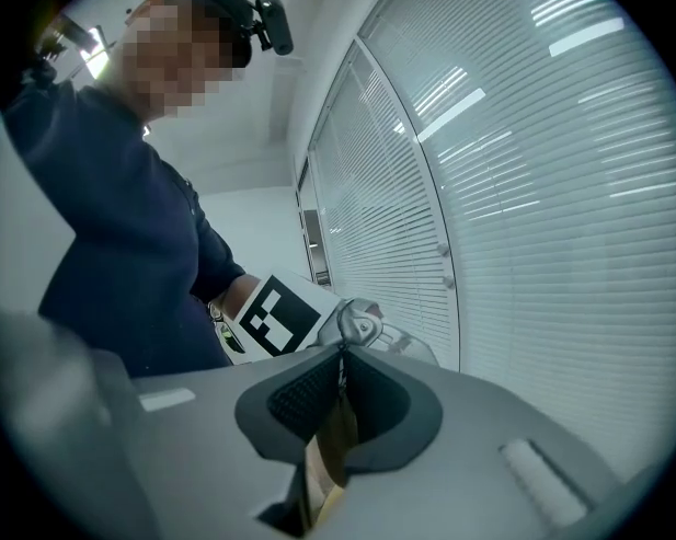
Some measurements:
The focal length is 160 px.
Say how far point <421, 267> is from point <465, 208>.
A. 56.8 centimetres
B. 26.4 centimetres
B
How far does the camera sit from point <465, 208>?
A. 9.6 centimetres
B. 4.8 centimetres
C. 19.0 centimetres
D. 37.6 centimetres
D
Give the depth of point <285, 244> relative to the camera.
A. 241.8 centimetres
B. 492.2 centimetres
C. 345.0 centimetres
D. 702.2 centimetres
A
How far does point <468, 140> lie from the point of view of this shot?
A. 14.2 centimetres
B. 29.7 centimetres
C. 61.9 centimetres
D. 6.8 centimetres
B
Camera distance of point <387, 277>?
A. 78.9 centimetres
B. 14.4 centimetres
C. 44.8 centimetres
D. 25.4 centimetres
A
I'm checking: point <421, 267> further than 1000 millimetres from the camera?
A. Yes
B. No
B
